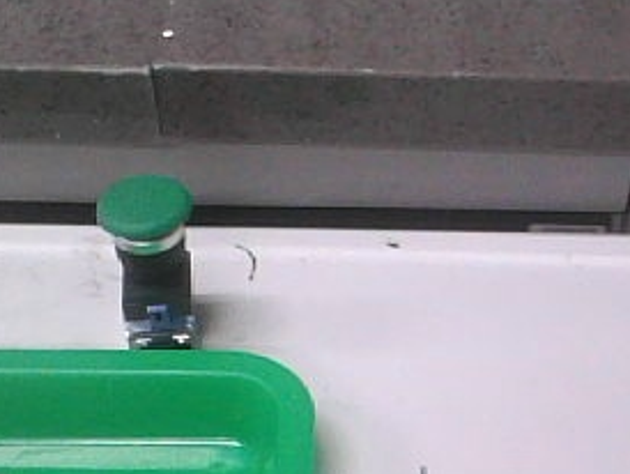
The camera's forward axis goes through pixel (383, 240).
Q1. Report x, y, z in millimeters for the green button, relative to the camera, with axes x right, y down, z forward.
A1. -97, -13, 456

